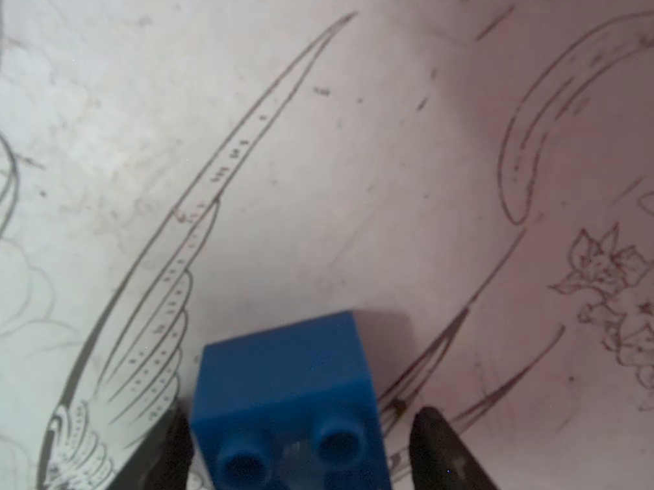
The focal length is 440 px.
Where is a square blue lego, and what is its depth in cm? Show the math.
Pixel: (282, 417)
Edges: (205, 460), (378, 418)
Size in pixels = sqrt((378 - 205)^2 + (460 - 418)^2) = 178 px
Physical size ≈ 3.0 cm
Depth = focal length * physical size / size in pixels = 440 * 3.0 / 178 = 7.4 cm
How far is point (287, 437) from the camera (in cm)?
7.4
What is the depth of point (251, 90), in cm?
7.7
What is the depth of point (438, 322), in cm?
9.4
